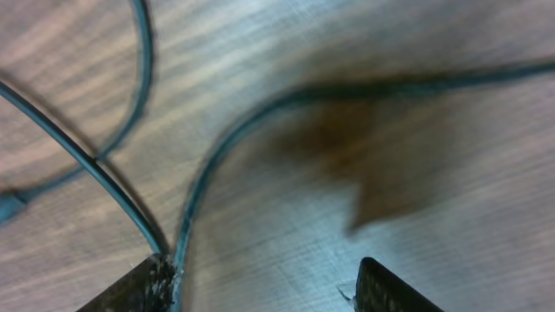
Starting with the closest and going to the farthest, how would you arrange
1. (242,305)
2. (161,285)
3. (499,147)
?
(161,285), (499,147), (242,305)

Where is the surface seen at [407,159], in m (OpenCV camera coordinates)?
(0.043, 0.001, 0.103)

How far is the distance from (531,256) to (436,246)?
30 mm

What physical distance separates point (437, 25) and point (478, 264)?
0.08 metres

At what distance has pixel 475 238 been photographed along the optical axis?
108 mm

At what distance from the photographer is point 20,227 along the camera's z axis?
0.14m

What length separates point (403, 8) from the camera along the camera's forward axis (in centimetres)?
9.1

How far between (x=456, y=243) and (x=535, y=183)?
3.1cm

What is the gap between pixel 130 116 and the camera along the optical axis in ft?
0.37

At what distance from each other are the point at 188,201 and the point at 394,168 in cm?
7.7

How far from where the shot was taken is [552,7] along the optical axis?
0.281 ft

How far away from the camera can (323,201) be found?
0.11 meters

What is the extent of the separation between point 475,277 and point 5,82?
19.1 centimetres

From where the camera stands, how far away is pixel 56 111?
0.12 meters

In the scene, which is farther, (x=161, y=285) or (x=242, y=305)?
(x=242, y=305)

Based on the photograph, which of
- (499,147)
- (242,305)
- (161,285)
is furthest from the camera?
(242,305)

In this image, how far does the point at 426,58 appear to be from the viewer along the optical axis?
0.09m

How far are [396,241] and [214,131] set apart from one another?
76 mm

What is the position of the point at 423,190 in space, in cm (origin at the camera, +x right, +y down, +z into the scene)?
(4.9, 1.2, 10.6)

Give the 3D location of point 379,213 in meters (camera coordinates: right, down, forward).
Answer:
(0.036, 0.020, 0.110)

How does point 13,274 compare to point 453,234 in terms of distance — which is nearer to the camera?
point 453,234

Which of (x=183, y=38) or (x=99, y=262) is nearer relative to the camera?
(x=183, y=38)

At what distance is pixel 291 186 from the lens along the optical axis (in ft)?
0.37
